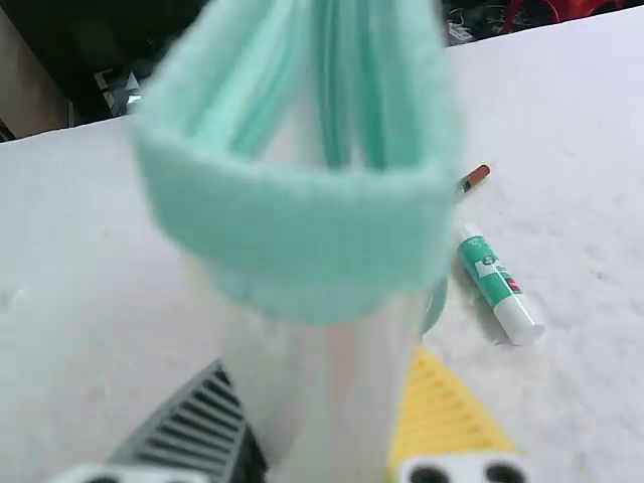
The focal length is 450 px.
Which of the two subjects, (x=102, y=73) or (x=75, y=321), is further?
(x=102, y=73)

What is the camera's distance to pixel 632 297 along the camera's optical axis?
0.268 metres

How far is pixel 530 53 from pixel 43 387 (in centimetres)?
50.8

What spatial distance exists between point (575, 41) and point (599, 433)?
42.0 cm

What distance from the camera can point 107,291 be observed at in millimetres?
299

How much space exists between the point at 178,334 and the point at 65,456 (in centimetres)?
8.1

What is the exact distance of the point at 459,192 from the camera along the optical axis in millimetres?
338

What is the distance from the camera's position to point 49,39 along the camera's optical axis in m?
1.291

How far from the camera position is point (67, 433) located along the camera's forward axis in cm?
23.7

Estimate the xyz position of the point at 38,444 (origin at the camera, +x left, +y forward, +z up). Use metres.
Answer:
(0.146, 0.234, -0.103)

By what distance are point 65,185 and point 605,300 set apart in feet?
1.317

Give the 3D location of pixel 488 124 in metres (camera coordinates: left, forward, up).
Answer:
(-0.144, 0.394, 0.104)

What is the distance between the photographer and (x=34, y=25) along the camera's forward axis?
1249 mm

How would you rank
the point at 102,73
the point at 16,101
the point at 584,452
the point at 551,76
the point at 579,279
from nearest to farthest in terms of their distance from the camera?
1. the point at 584,452
2. the point at 579,279
3. the point at 551,76
4. the point at 16,101
5. the point at 102,73

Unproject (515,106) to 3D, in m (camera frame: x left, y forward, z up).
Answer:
(-0.174, 0.408, 0.123)

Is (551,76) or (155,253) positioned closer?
(155,253)

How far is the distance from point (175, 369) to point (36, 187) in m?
0.228

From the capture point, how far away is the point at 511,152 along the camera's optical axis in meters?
0.366

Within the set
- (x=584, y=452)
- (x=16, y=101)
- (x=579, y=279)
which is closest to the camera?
(x=584, y=452)

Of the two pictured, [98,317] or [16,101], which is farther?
[16,101]

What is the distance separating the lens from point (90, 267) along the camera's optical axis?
0.315 metres

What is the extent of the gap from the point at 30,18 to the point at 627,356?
1534 mm

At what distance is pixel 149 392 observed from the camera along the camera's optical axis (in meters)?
0.249
